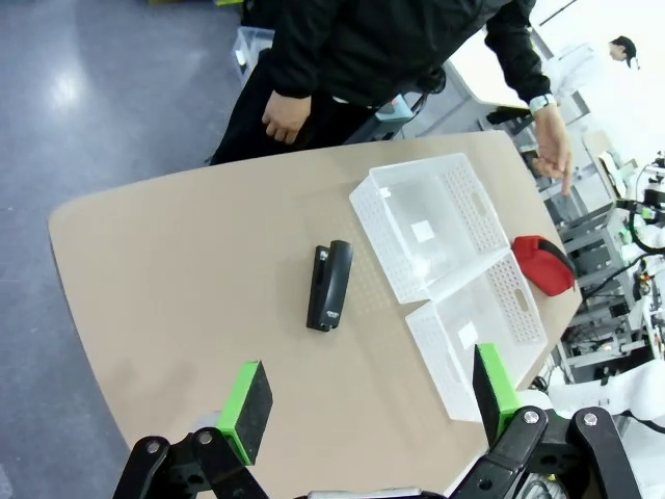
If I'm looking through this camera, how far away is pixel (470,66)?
43.9 inches
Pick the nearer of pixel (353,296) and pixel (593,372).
Pixel (353,296)
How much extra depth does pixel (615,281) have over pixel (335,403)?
74.0 inches
